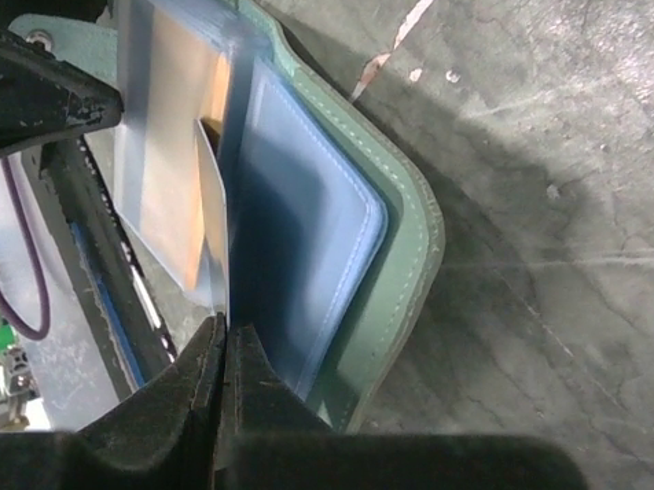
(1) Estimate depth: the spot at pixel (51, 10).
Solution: ~221 mm.
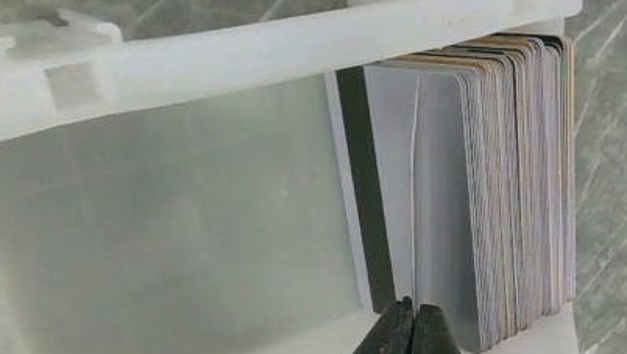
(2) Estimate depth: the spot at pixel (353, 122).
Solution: ~207 mm.
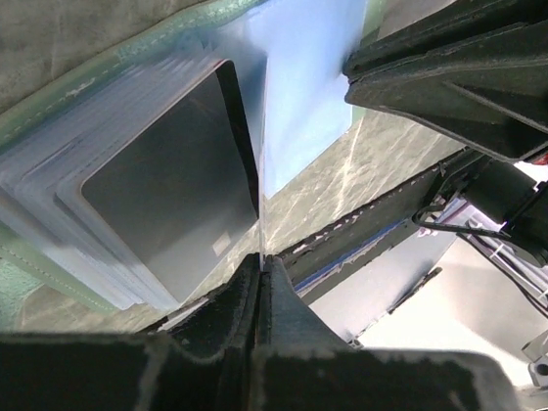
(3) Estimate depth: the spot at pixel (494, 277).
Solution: ~1007 mm.
